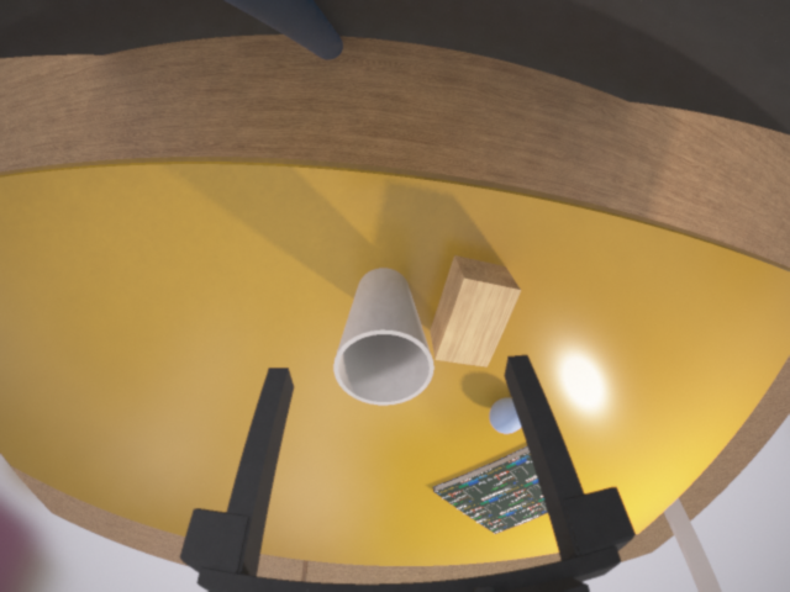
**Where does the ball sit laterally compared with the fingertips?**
125 mm to the right or so.

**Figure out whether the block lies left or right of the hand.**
Right, judging by the image.

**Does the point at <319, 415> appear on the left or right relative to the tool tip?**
I'm going with left.

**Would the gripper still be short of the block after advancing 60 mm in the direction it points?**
yes

